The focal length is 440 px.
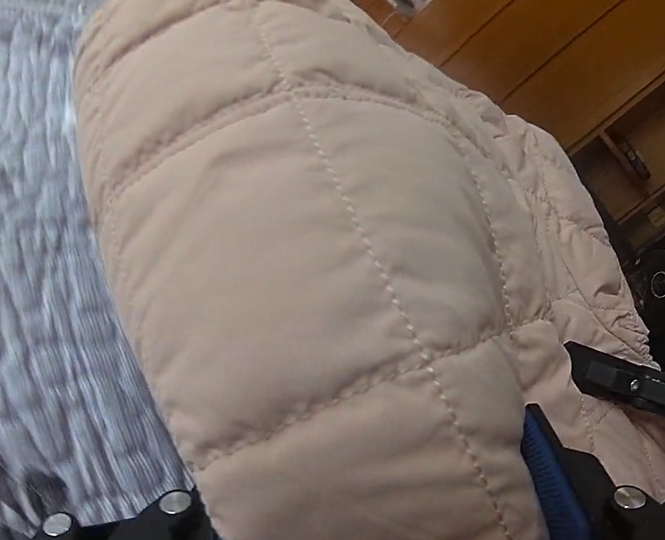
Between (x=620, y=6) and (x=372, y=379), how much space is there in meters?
2.005

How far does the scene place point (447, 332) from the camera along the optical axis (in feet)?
0.287

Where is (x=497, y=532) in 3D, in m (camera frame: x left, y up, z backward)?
(-0.033, -0.055, -0.074)

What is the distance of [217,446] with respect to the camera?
0.077 metres

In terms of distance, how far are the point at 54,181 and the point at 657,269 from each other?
1.155 feet

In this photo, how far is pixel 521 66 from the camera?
5.299 feet

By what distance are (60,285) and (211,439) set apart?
0.144m

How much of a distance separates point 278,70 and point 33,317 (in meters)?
0.143

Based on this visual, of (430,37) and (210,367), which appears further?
(430,37)

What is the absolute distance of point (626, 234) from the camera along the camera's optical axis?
177.9 centimetres

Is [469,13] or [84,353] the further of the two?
[469,13]

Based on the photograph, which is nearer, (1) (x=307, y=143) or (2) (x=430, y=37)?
(1) (x=307, y=143)

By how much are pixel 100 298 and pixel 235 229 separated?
13.1 cm

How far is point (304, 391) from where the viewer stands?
78 mm

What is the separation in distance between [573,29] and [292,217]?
1956 millimetres

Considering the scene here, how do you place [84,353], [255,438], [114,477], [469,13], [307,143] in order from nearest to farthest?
[255,438] → [307,143] → [114,477] → [84,353] → [469,13]

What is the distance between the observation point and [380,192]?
0.330ft

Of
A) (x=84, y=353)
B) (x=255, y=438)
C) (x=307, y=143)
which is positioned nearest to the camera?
(x=255, y=438)

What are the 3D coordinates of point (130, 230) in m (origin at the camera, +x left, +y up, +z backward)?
(0.048, 0.010, -0.096)

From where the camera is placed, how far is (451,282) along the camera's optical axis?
0.312ft

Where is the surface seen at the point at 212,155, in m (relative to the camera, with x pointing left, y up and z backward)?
(0.028, 0.026, -0.097)

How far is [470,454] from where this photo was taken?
77 mm

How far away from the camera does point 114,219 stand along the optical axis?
99 mm
